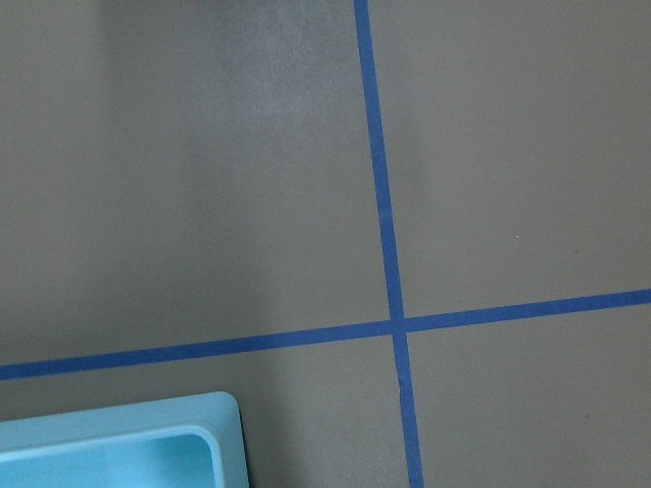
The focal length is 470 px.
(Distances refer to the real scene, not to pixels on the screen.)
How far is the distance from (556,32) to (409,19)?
110mm

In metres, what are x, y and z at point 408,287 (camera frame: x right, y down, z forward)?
(0.060, 0.032, 0.339)

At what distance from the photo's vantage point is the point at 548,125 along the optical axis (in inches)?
13.59

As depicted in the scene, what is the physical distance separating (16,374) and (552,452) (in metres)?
0.386

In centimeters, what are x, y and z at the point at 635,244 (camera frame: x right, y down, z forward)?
(22.7, 0.2, 34.3)

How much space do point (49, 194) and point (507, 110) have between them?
13.30 inches

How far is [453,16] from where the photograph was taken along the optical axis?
1.138 ft

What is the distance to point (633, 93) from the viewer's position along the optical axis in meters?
0.347

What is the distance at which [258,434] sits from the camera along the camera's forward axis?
0.333 meters

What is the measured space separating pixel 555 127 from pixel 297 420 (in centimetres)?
28.4

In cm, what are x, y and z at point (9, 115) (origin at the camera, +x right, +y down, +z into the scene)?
(-22.9, -9.2, 33.8)

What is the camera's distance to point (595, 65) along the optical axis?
348 millimetres

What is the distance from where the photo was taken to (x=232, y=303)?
33.6cm

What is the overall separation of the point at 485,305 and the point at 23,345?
331 mm

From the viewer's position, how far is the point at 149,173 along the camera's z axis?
339 mm

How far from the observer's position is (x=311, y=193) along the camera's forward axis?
340 mm

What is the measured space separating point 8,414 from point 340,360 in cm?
23.8

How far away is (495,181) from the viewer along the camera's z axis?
1.126 feet
